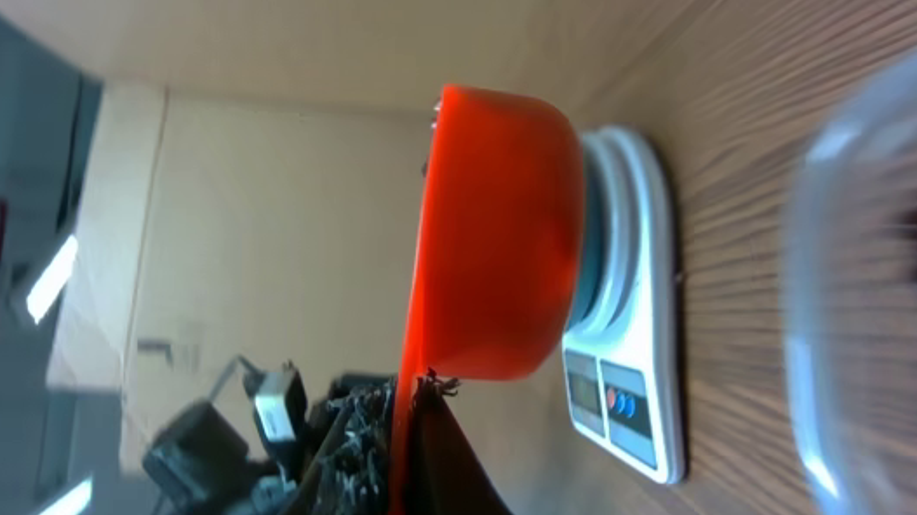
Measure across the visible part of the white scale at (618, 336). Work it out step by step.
Physical size ~ 21.4 cm
Opposite edges: (610, 127), (626, 461)
Size in the image = sqrt((626 - 610)**2 + (461 - 127)**2) = 334 px
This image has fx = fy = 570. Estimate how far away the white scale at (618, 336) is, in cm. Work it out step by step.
Depth = focal length * physical size / size in the image = 570 * 21.4 / 334 = 36.5 cm
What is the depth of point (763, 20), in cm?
26.9
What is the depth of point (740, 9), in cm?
28.7
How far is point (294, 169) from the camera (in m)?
1.196
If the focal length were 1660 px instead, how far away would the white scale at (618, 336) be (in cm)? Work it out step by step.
Depth = focal length * physical size / size in the image = 1660 * 21.4 / 334 = 106.4 cm
